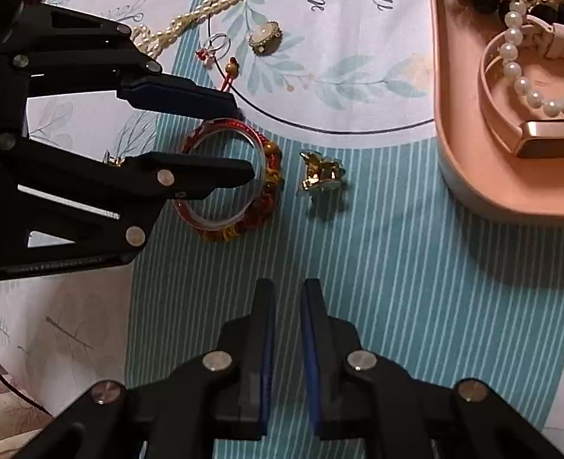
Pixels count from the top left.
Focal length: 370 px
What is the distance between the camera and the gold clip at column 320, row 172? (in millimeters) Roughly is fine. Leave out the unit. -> 150
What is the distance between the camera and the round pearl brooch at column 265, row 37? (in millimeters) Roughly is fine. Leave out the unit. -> 174
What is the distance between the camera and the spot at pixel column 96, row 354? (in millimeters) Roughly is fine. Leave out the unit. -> 220
